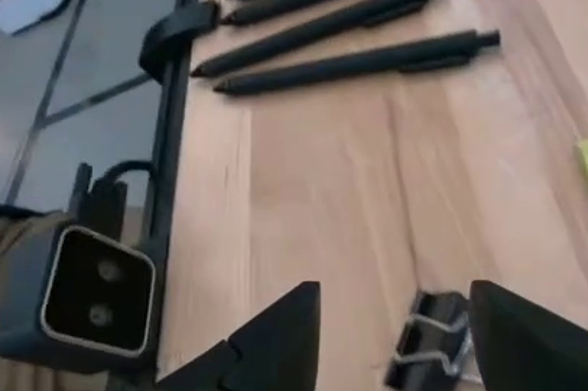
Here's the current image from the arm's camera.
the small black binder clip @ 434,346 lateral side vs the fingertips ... Right
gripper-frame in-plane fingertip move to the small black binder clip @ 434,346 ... 1.4 cm to the right and 2.7 cm down
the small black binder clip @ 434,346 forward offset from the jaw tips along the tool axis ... 1.9 cm
